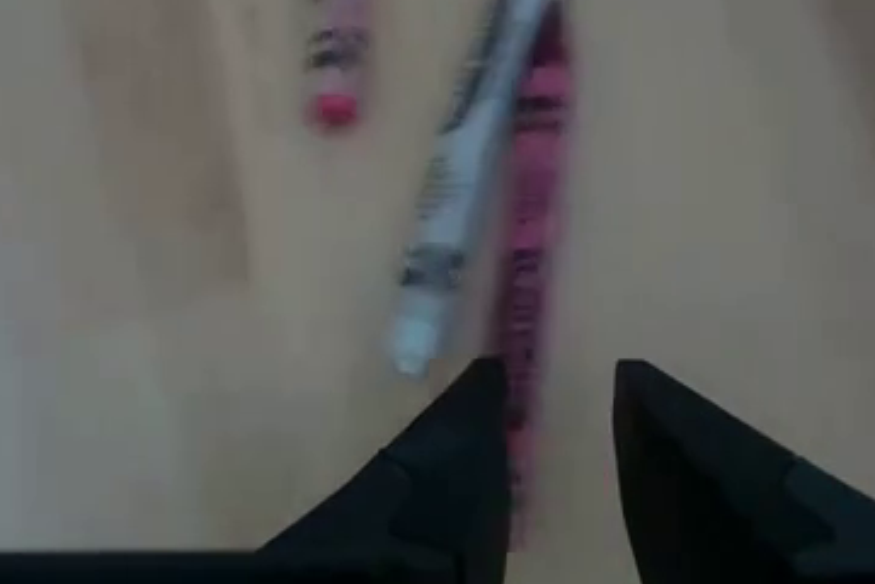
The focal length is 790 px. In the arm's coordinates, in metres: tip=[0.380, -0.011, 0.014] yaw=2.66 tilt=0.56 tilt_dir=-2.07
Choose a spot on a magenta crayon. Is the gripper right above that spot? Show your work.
Magenta crayon: pixel (532, 241)
Where the gripper would land: (556, 395)
Offset right in the picture ≈ -0.004 m
Offset up in the picture ≈ 0.025 m
Picture right, in the arm's axes = (cos(yaw), sin(yaw)) = (cos(2.66), sin(2.66)) = (-0.886, 0.463)
Picture up, in the arm's axes = (-sin(yaw), cos(yaw)) = (-0.463, -0.886)
Move = offset right * picture right + offset up * picture up = -0.004 * (-0.886, 0.463) + 0.025 * (-0.463, -0.886) = (-0.008, -0.024) m
Target = tip + move = (0.380, -0.011) + (-0.008, -0.024) = (0.372, -0.035) m
Length of the move = sqrt((-0.008)^2 + (-0.024)^2) = 0.025 m
Lined up (within 0.02 m)? 0.025 >= 0.02, so no
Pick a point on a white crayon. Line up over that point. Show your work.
White crayon: pixel (476, 144)
Where the gripper would land: (556, 395)
Offset right in the picture ≈ -0.013 m
Offset up in the picture ≈ 0.040 m
Picture right, in the arm's axes = (cos(yaw), sin(yaw)) = (cos(2.66), sin(2.66)) = (-0.886, 0.463)
Picture up, in the arm's axes = (-sin(yaw), cos(yaw)) = (-0.463, -0.886)
Move = offset right * picture right + offset up * picture up = -0.013 * (-0.886, 0.463) + 0.040 * (-0.463, -0.886) = (-0.007, -0.041) m
Target = tip + move = (0.380, -0.011) + (-0.007, -0.041) = (0.373, -0.052) m
Length of the move = sqrt((-0.007)^2 + (-0.041)^2) = 0.042 m
Lined up already (within 0.02 m)? 0.042 >= 0.02, so no
